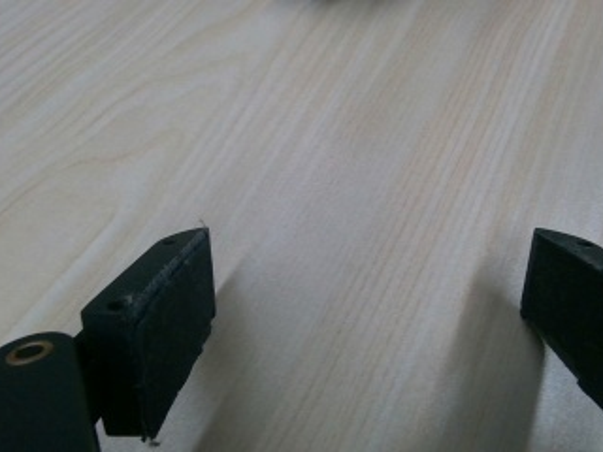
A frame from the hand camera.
the point at (36, 319) range from camera ... 0.11 metres
Distance (the point at (402, 338), the point at (202, 294)) ... 0.05 metres
the point at (402, 338) z distance from camera ... 0.10 metres
camera proximity the point at (524, 132) vs the point at (353, 434) ... The point at (353, 434)
far object the point at (202, 294) vs the point at (251, 275) ... The point at (251, 275)
measured depth of the point at (6, 324) ... 0.11 metres
